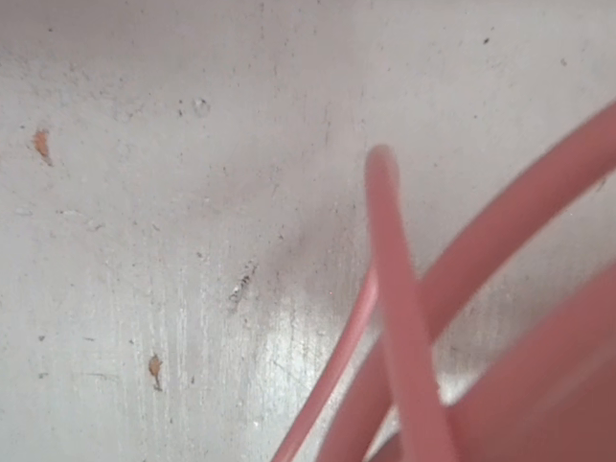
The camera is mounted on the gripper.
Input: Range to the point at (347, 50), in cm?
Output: 15.4cm.
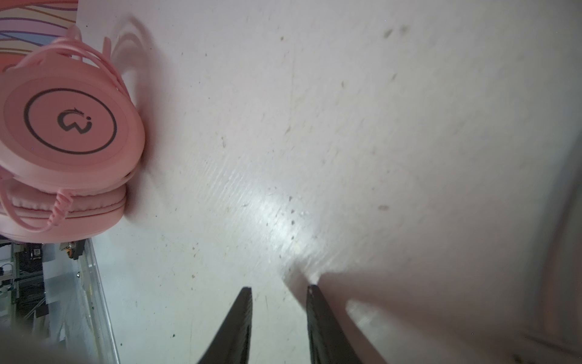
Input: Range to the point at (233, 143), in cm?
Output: 13.1cm.
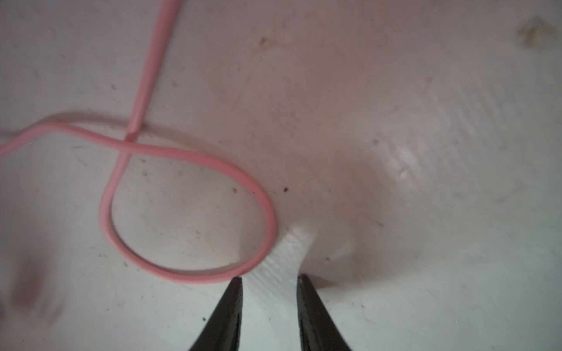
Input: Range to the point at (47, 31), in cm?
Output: 7.6cm.
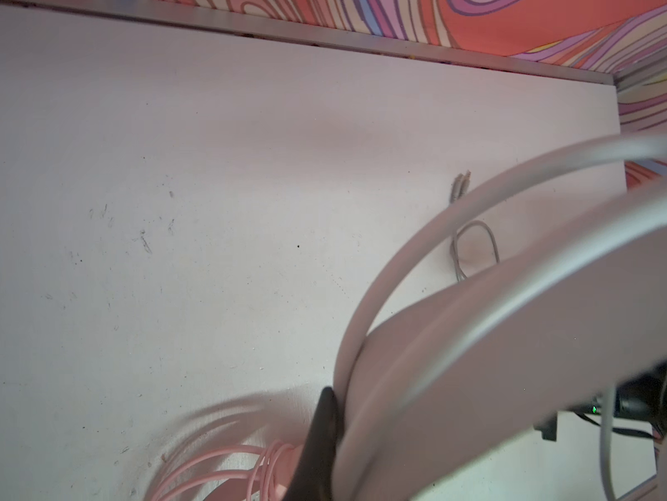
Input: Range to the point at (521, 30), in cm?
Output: 40.9cm.
